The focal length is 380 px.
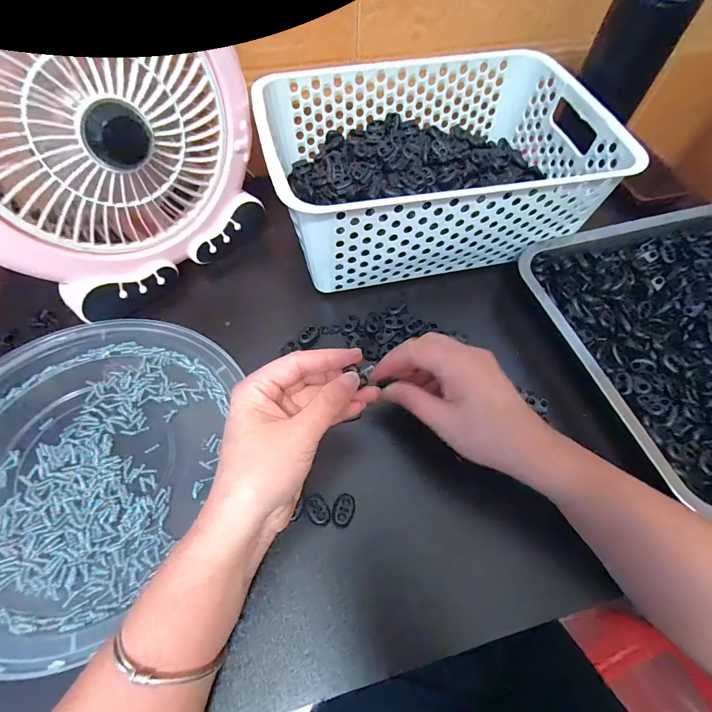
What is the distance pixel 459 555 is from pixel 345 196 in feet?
1.138

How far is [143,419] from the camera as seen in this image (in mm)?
302

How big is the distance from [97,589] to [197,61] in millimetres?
391

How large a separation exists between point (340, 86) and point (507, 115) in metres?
0.211

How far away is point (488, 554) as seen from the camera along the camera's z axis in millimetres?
321

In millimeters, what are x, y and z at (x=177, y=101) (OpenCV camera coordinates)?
(-142, -202, 303)

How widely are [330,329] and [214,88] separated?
0.227m

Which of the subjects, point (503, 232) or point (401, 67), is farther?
point (401, 67)

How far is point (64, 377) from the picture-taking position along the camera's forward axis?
32.2 cm

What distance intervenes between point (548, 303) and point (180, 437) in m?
0.327

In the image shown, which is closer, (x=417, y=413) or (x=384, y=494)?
(x=417, y=413)

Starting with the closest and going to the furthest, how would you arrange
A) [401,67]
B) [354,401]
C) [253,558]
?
1. [253,558]
2. [354,401]
3. [401,67]

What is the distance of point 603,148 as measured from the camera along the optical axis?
1.189 ft

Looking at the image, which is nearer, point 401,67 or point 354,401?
point 354,401

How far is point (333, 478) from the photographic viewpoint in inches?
13.03

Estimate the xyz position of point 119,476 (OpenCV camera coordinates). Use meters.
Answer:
(-0.173, 0.088, 0.278)

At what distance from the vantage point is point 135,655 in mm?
181

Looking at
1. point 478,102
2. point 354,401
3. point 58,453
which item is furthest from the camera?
point 478,102

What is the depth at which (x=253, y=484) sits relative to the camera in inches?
7.96

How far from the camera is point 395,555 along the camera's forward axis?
324 mm

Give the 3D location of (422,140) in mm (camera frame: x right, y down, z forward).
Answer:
(74, -238, 420)

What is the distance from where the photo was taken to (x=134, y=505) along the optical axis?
268mm

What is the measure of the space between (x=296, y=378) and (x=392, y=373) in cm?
7.4
